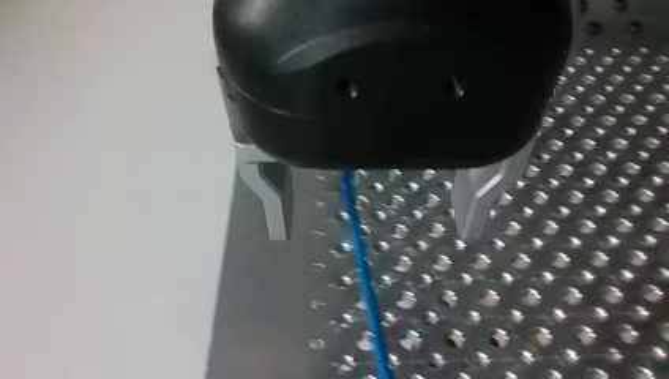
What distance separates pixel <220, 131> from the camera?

about 12.4 inches

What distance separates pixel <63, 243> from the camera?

about 10.2 inches

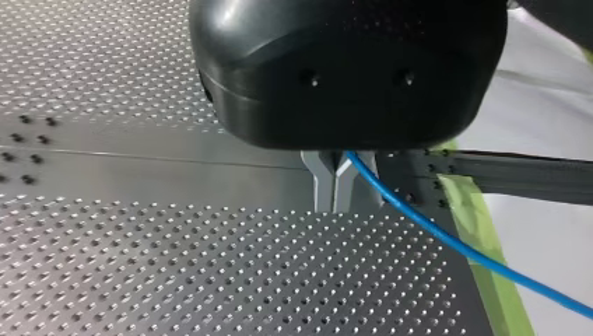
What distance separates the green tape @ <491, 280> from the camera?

about 19.8 inches

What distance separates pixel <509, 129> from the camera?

about 26.6 inches

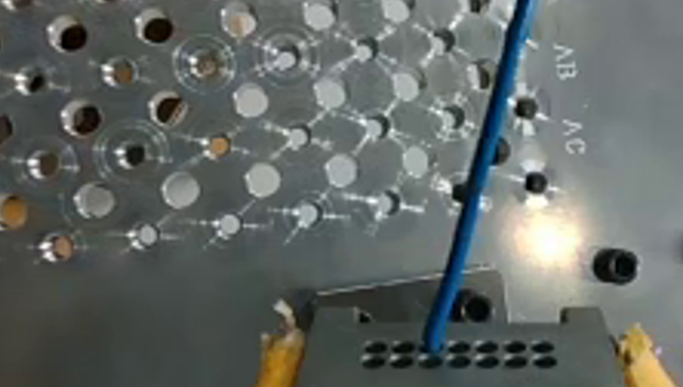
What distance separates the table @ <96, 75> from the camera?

about 9.2 inches

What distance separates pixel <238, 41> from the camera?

about 9.3 inches

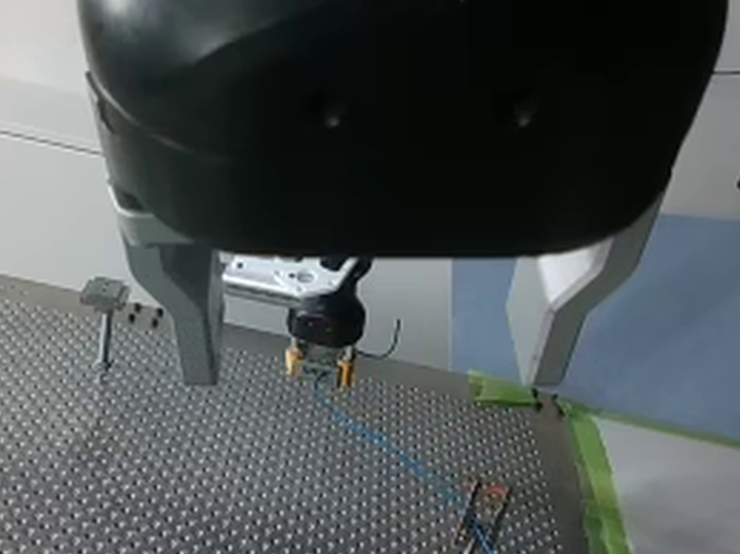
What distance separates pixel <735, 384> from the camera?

about 49.2 inches

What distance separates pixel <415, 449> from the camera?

about 38.1 inches

